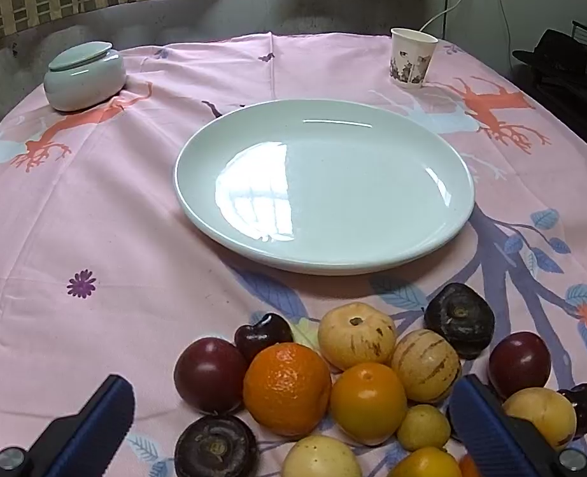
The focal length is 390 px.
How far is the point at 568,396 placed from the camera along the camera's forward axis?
17.2 centimetres

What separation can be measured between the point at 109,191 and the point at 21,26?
1.066m

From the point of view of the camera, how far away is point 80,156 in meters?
0.404

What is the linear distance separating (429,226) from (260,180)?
0.497 feet

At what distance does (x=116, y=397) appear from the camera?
94mm

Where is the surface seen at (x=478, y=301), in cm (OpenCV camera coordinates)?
(11.9, 3.9, 22.9)

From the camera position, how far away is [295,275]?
27.1cm

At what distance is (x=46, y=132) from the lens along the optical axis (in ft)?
1.541

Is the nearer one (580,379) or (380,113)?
(580,379)

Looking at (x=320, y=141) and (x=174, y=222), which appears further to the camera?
(x=320, y=141)

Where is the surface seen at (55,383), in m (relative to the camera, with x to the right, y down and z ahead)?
(-0.151, 0.089, 0.202)

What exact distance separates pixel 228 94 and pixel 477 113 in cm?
34.6

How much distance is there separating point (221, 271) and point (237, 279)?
1.5 centimetres

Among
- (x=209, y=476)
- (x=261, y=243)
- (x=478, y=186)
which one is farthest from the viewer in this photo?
(x=478, y=186)

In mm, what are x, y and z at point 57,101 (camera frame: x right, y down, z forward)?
(-363, -219, 502)

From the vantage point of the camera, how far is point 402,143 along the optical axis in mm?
386

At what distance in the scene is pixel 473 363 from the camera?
0.716 feet

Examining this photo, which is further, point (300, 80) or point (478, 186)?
point (300, 80)

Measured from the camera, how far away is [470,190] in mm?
299

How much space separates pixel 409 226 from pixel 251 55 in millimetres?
485

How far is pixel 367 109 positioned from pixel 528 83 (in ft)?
3.897

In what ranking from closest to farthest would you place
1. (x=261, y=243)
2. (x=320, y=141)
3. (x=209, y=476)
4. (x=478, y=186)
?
(x=209, y=476) → (x=261, y=243) → (x=478, y=186) → (x=320, y=141)

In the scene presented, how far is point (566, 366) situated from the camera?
0.208 meters
